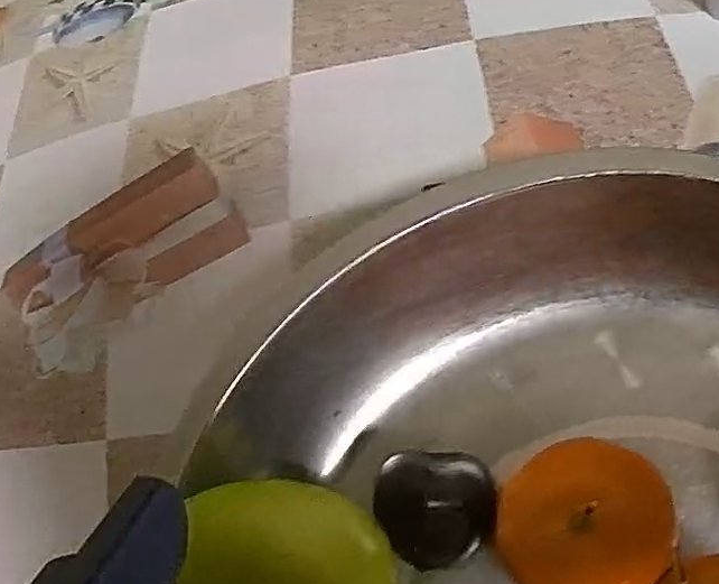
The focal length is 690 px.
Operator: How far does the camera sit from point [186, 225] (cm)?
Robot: Somewhere near 22.0 centimetres.
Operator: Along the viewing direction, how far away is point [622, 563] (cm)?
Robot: It's about 12.1 centimetres away.
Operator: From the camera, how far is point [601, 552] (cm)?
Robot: The depth is 12.2 centimetres.
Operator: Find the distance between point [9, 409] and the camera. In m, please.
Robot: Estimated at 0.213 metres.
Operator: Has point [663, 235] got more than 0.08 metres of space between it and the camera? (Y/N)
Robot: Y.
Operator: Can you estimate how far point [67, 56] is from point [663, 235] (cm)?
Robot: ~25.7 centimetres
